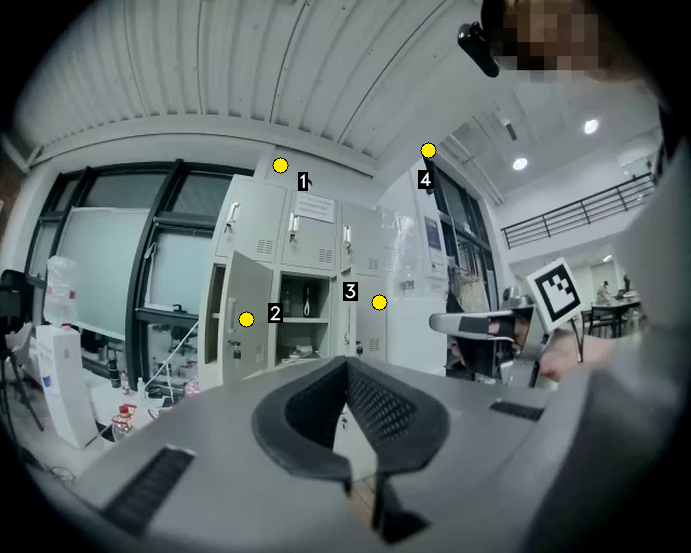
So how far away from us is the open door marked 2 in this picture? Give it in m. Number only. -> 0.503
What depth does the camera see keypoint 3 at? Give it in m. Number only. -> 0.897
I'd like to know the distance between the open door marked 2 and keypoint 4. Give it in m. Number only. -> 1.911
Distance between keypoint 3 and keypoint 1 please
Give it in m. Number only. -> 1.480
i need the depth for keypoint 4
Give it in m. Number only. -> 1.233
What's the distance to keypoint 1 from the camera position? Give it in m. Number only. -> 1.296
